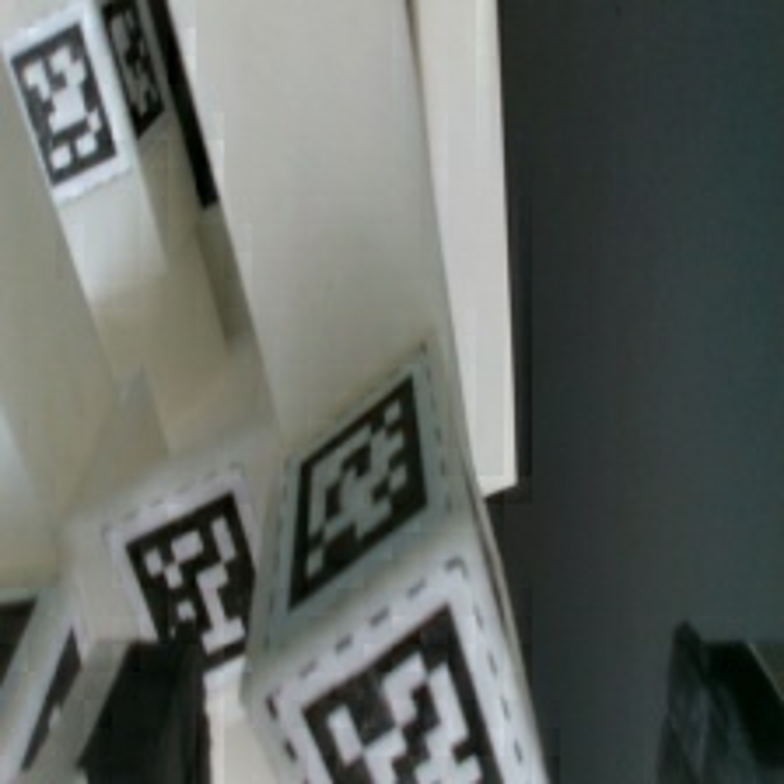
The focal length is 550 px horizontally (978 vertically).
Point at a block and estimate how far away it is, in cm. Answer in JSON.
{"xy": [383, 649], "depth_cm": 7.0}
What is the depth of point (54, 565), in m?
0.097
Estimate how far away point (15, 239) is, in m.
0.096
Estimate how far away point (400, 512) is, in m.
0.075
